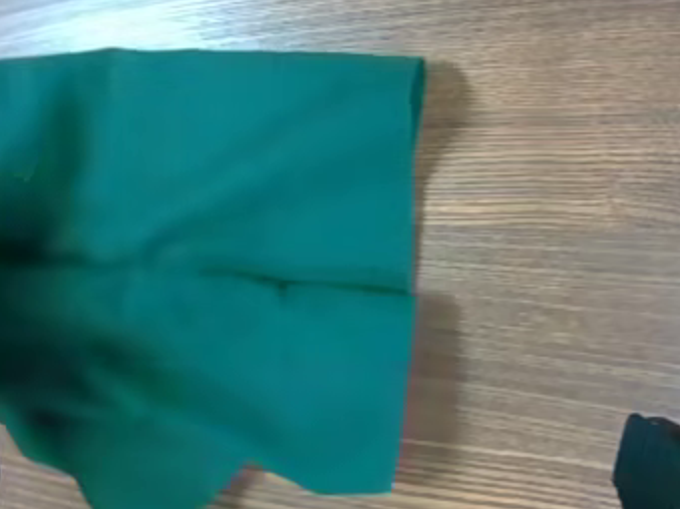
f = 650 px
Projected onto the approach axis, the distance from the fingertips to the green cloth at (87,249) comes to 11.9in.
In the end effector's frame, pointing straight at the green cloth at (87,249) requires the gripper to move down.
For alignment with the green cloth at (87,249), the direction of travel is left.
